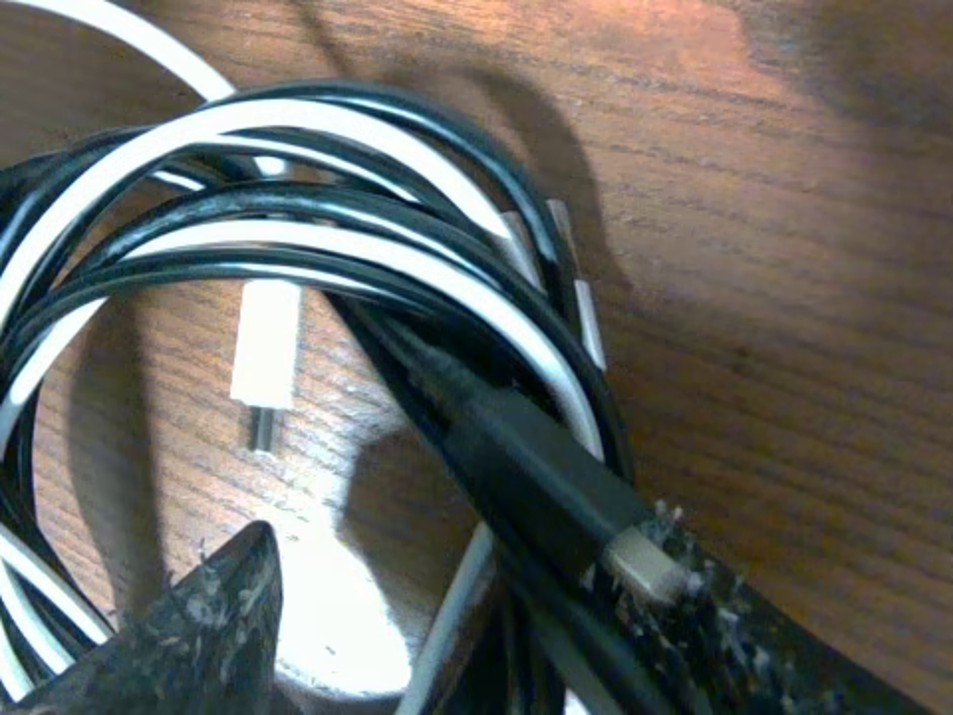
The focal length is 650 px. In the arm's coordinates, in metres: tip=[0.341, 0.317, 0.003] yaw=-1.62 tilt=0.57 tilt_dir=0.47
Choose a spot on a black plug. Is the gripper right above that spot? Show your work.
Black plug: at (572, 487)
Where the gripper would land: (449, 578)
Error right in the image ≈ 0.022 m
Error up in the image ≈ 0.019 m
Image right, in the arm's axes = (cos(yaw), sin(yaw)) = (cos(-1.62), sin(-1.62)) = (-0.049, -0.999)
Image up, in the arm's axes = (-sin(yaw), cos(yaw)) = (0.999, -0.049)
Move = error right × image right + error up × image up = 0.022 × (-0.049, -0.999) + 0.019 × (0.999, -0.049) = (0.018, -0.023) m
Target = tip + move = (0.341, 0.317) + (0.018, -0.023) = (0.359, 0.294) m
Distance to move = √(0.018² + (-0.023)²) = 0.029 m
Lined up (within 0.02 m)? 0.029 ≥ 0.02, so no
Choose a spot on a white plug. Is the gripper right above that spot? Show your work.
White plug: at (263, 374)
Where the gripper would land: (449, 578)
Error right in the image ≈ -0.034 m
Error up in the image ≈ 0.031 m
Image right, in the arm's axes = (cos(yaw), sin(yaw)) = (cos(-1.62), sin(-1.62)) = (-0.049, -0.999)
Image up, in the arm's axes = (-sin(yaw), cos(yaw)) = (0.999, -0.049)
Move = error right × image right + error up × image up = -0.034 × (-0.049, -0.999) + 0.031 × (0.999, -0.049) = (0.033, 0.032) m
Target = tip + move = (0.341, 0.317) + (0.033, 0.032) = (0.374, 0.349) m
Distance to move = √(0.033² + 0.032²) = 0.046 m
Lined up (within 0.02 m)? 0.046 ≥ 0.02, so no
